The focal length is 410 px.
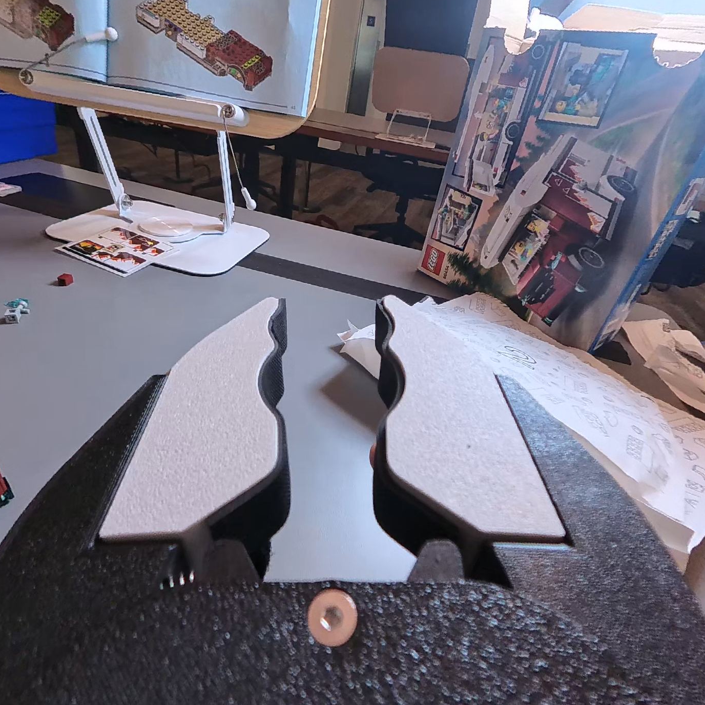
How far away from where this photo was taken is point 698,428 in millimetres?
338

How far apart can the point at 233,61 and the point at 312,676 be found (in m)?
0.448

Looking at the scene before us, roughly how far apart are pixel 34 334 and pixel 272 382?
30.7cm

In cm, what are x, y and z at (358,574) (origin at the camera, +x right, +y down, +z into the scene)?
(0.2, 10.7, 20.9)

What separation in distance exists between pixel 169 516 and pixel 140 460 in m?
0.014

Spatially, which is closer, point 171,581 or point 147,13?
point 171,581

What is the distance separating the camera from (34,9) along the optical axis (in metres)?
0.334

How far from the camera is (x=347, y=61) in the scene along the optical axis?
4.634 meters

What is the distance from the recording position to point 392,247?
0.596 meters

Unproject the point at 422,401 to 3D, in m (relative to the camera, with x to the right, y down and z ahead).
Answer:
(0.014, 0.010, 0.088)

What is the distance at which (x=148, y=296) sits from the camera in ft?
1.238

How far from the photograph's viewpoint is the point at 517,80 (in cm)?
38.3

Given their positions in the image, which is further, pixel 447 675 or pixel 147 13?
pixel 147 13

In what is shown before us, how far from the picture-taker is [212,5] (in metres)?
0.343

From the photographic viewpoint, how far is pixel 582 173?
367 millimetres

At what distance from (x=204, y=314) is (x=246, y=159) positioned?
1876 millimetres

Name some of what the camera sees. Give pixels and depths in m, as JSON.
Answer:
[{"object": "grey desk", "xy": [107, 369], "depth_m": 0.291}]
